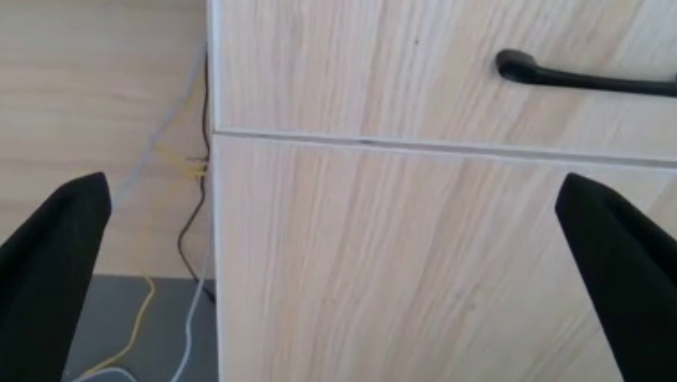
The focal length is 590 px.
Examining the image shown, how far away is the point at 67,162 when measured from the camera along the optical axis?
3.468 feet

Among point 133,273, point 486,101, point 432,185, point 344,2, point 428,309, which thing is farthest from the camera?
point 133,273

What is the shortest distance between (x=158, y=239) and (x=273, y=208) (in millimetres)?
887

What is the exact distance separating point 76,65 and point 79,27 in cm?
6.9

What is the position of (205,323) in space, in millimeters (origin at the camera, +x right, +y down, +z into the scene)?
(-276, 275, 1213)

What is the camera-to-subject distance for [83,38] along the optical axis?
34.95 inches

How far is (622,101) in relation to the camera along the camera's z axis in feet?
1.056

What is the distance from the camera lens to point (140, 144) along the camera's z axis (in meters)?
1.026

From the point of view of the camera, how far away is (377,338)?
1.586ft

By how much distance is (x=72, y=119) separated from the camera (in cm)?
98.9

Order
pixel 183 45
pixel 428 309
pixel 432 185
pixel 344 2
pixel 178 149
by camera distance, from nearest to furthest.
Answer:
pixel 344 2 < pixel 432 185 < pixel 428 309 < pixel 183 45 < pixel 178 149

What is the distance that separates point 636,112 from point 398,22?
139 millimetres

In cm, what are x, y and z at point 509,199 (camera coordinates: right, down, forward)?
(10.3, 0.6, 37.1)

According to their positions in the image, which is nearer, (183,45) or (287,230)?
(287,230)

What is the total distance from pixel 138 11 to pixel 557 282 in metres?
0.694

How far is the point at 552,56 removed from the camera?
11.91 inches

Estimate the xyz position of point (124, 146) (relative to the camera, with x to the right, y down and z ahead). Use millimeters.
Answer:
(-375, -78, 1030)

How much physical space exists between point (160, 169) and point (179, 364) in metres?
0.390

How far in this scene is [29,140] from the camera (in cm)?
102.0

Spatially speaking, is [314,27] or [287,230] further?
[287,230]

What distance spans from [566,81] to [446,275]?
172 millimetres

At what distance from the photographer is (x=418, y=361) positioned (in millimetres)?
509
